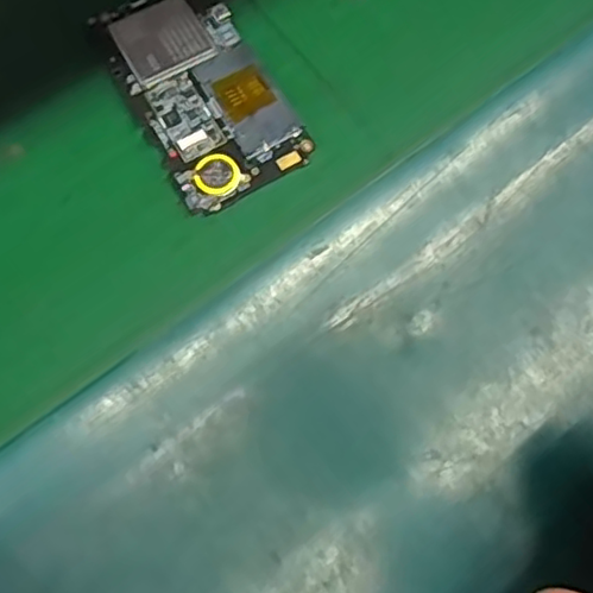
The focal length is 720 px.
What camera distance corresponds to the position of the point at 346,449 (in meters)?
0.305

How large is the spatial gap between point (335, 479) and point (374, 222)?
11.1 cm

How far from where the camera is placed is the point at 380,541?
0.296m

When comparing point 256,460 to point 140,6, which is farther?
point 140,6

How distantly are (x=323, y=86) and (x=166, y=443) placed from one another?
0.599ft

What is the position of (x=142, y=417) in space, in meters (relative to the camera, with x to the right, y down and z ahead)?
(-0.060, 0.047, 0.309)

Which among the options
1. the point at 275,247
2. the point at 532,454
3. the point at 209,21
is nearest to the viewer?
the point at 532,454

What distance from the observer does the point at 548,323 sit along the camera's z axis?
31.2 centimetres

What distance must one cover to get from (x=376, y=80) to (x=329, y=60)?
2.7cm

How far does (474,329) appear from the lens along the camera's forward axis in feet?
1.029

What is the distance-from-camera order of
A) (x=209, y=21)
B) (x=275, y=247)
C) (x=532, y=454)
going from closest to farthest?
(x=532, y=454) → (x=275, y=247) → (x=209, y=21)

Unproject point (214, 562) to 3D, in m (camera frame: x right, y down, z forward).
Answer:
(-0.029, 0.101, 0.298)

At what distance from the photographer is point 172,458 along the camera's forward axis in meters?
0.306

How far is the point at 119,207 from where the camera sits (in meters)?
0.349

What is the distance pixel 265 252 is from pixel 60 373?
0.328 feet

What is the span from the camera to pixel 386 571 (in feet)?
0.959

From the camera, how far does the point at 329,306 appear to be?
1.040 ft

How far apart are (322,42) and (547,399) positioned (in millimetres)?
208

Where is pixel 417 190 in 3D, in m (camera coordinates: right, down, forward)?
(0.057, -0.050, 0.325)

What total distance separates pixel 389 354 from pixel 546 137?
5.15 inches

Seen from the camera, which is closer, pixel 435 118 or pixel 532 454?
pixel 532 454

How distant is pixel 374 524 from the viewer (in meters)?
0.297
